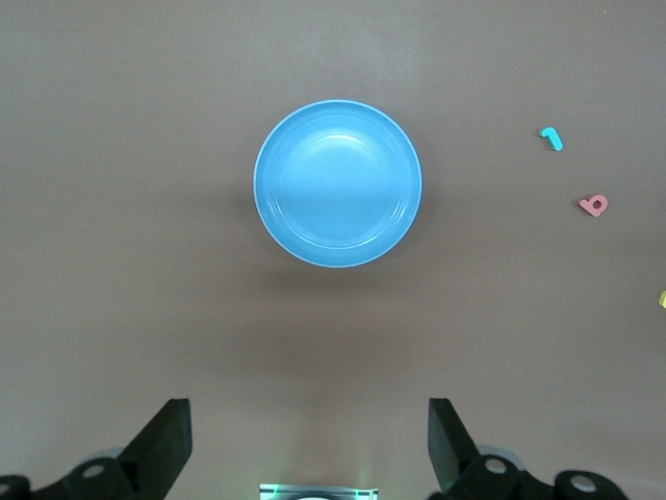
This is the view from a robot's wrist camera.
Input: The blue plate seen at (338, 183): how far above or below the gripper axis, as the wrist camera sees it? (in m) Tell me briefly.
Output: A correction of 0.12 m up.
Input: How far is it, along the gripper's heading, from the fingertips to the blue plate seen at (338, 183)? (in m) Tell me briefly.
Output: It's 0.34 m.
